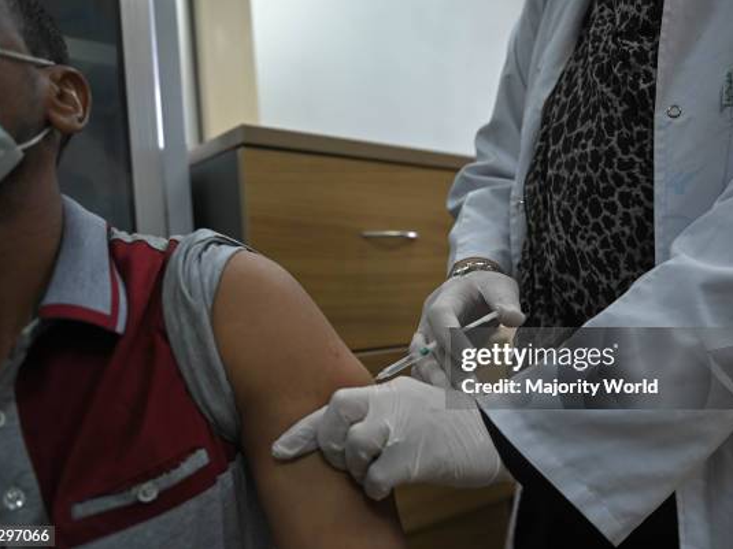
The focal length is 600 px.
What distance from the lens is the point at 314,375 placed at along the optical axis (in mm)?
700

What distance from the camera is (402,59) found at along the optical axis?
2.39 m

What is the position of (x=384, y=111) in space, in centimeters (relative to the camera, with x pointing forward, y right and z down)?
(235, 7, -64)

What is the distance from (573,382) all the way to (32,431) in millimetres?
581

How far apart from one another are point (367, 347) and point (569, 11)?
2.79 ft

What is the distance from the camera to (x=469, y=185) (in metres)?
1.16

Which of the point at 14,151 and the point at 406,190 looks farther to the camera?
the point at 406,190

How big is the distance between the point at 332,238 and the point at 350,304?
0.16 m

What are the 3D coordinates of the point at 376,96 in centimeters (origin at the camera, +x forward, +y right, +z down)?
(232, 4, -69)

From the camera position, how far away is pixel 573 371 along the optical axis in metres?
0.69

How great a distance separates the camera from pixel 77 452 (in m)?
0.58

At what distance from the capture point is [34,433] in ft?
1.95

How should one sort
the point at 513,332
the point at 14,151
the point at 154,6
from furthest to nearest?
the point at 154,6 > the point at 513,332 > the point at 14,151

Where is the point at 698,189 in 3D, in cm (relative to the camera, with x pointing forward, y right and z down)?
(71, 39, -10)

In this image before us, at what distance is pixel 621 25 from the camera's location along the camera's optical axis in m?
0.81

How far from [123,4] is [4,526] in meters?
1.12

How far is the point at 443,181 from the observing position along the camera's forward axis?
161cm

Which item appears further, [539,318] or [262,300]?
[539,318]

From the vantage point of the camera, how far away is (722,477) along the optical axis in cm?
66

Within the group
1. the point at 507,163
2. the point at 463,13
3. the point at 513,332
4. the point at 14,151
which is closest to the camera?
the point at 14,151

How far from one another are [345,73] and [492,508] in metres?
1.57

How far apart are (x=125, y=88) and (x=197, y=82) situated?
2.10ft
